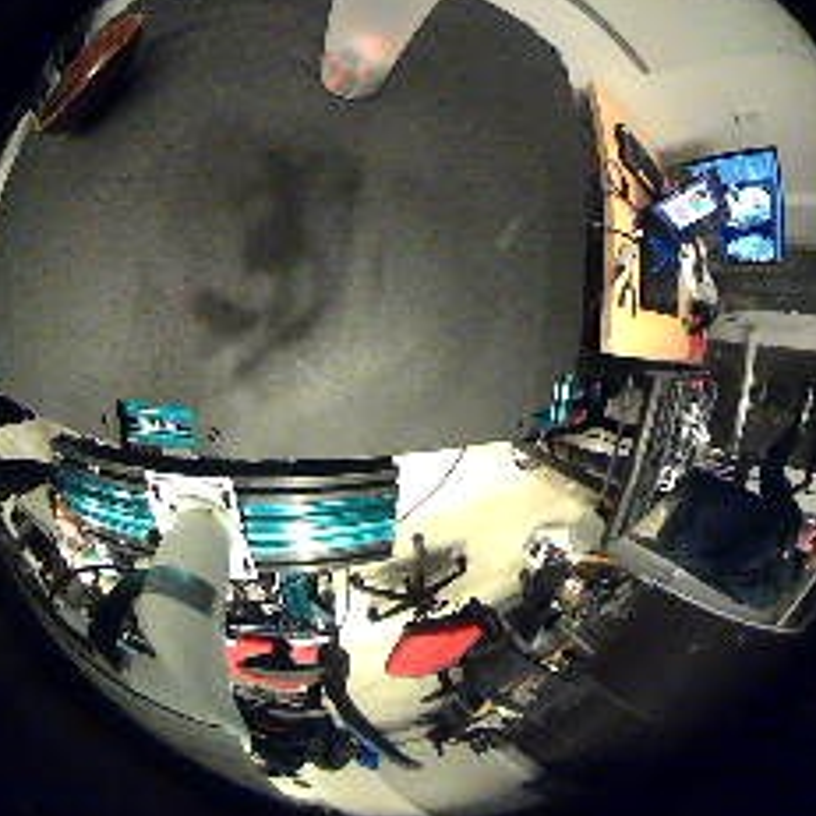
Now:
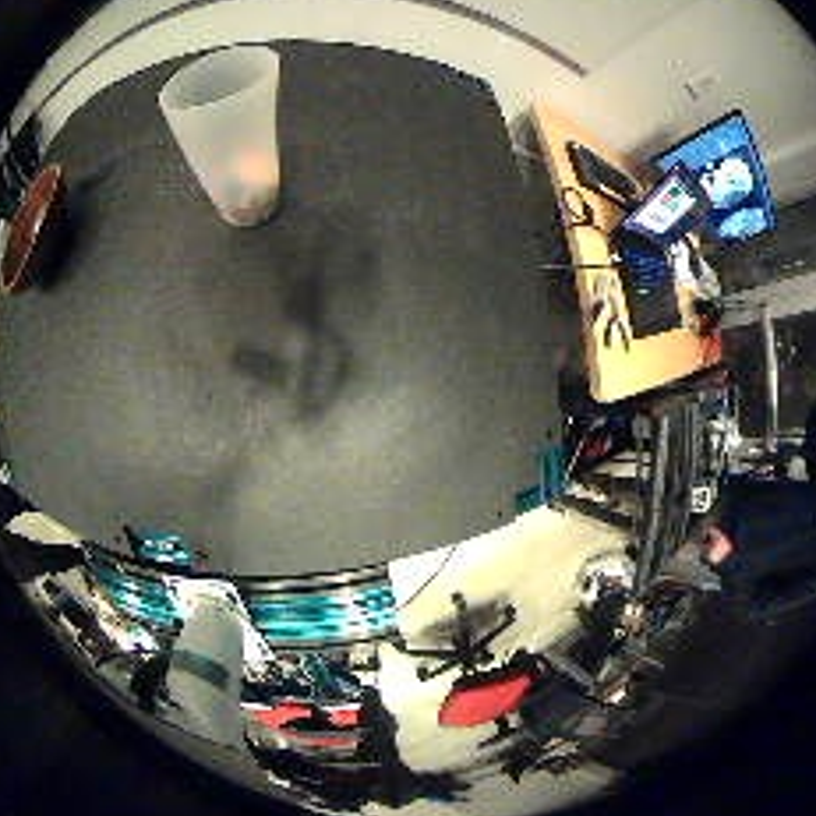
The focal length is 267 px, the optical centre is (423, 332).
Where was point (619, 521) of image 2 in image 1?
[591, 481]
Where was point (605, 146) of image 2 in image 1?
[647, 139]
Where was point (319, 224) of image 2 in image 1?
[412, 117]
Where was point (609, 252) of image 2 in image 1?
[635, 227]
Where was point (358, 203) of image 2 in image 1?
[448, 110]
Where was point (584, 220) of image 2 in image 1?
[620, 192]
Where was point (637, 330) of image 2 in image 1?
[644, 302]
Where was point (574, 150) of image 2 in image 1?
[621, 132]
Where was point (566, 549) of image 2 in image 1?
[525, 509]
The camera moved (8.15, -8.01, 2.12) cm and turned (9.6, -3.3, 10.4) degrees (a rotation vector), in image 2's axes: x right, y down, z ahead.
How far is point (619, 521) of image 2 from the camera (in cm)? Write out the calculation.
Match in image 1: (591, 481)
Lens distortion: too large to triangulate
Estimated depth ≈ 56.7 cm
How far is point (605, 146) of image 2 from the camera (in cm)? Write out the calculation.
Match in image 1: (647, 139)
Lens distortion: too large to triangulate
Estimated depth ≈ 66.4 cm
